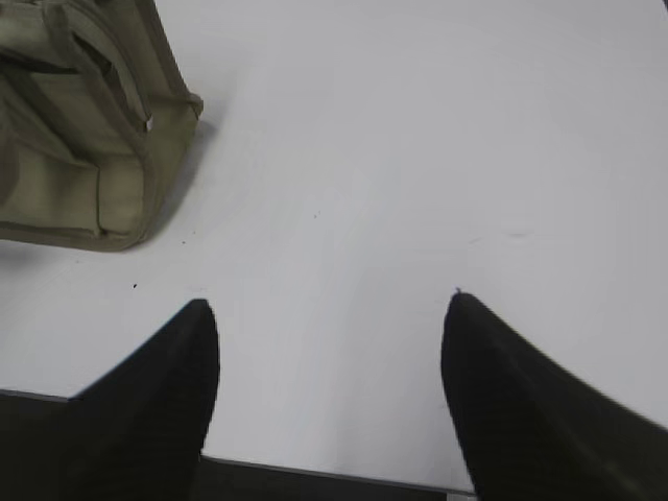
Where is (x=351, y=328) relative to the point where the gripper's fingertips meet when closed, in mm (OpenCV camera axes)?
(11, 36, 204)

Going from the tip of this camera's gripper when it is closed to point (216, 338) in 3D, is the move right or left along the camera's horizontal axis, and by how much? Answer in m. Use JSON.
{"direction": "left", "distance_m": 0.027}

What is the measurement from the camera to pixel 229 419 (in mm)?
299

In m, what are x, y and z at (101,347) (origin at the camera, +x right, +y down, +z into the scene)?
(-0.149, 0.073, 0.327)

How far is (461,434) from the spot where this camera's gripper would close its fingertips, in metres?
0.035

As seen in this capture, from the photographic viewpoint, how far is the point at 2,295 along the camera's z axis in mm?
351

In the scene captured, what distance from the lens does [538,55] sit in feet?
1.508

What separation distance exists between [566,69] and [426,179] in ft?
0.577

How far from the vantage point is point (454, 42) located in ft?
1.563

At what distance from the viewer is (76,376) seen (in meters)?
0.317

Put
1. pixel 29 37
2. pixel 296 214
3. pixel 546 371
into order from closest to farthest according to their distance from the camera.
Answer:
1. pixel 546 371
2. pixel 29 37
3. pixel 296 214

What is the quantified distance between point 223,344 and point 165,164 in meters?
0.138

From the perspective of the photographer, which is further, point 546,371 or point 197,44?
point 197,44

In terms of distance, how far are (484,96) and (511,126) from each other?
0.040m

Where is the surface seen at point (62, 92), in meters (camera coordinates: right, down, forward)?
(-0.161, -0.082, 0.302)

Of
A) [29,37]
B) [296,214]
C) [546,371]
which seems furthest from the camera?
[296,214]

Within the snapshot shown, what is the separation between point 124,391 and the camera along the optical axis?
0.080 metres

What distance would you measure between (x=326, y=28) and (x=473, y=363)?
0.456 metres

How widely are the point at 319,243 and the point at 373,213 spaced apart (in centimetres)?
4.6

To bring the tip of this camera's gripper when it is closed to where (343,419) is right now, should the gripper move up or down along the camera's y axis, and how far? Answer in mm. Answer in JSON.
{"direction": "down", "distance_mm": 82}

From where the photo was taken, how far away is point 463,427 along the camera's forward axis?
0.351 feet

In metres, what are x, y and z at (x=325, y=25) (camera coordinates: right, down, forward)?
(-0.011, -0.200, 0.500)

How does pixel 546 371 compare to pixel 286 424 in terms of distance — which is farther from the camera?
pixel 286 424

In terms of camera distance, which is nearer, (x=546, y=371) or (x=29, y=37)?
(x=546, y=371)

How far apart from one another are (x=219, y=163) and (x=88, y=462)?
1.182 ft

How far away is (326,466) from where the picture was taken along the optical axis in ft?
0.925

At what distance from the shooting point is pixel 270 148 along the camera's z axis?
413mm
